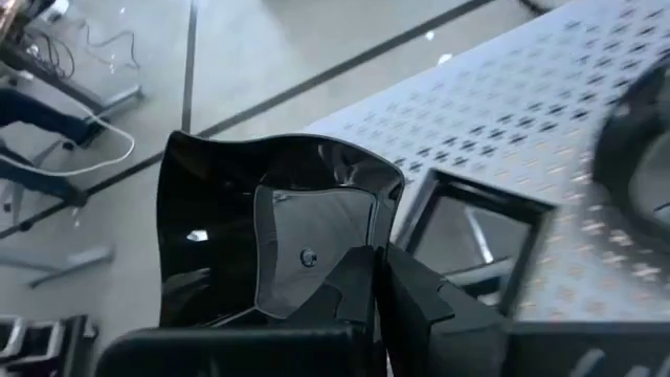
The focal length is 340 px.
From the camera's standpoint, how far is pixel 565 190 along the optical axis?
16.2 cm

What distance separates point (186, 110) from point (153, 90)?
43.8 centimetres

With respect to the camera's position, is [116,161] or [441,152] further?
[116,161]

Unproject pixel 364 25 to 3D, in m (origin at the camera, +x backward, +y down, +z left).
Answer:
(-1.685, -0.829, -0.135)

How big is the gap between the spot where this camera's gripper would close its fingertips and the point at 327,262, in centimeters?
1.7

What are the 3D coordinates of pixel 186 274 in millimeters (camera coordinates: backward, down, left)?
(-134, 33, 60)

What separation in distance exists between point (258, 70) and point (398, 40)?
78.5 centimetres

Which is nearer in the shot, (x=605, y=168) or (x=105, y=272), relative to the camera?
(x=605, y=168)

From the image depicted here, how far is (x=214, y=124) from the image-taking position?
183.1cm

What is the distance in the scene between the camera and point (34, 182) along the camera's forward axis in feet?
6.005

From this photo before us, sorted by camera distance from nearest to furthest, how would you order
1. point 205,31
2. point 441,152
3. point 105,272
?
point 441,152
point 105,272
point 205,31

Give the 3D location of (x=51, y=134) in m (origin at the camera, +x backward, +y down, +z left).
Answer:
(-2.318, -0.396, 1.979)

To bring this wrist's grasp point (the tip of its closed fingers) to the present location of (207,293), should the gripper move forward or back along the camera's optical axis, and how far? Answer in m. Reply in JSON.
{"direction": "forward", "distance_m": 0.023}

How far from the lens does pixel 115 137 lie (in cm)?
212.7

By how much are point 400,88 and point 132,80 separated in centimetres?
270.0

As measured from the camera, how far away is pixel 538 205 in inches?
6.43

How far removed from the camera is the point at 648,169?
151 mm

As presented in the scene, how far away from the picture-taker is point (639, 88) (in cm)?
15.9

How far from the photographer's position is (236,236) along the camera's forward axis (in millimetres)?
134

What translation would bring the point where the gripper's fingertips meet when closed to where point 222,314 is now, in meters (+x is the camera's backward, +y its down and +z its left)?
(-0.021, 0.028, 0.055)

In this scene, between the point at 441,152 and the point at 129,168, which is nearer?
the point at 441,152

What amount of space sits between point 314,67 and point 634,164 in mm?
1690

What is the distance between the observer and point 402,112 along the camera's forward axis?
0.723 feet

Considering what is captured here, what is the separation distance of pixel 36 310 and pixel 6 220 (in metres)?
0.846

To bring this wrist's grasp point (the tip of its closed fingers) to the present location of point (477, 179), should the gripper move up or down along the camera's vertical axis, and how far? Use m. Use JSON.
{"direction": "up", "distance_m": 0.026}

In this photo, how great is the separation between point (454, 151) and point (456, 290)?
140 millimetres

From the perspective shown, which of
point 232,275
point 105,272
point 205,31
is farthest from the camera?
point 205,31
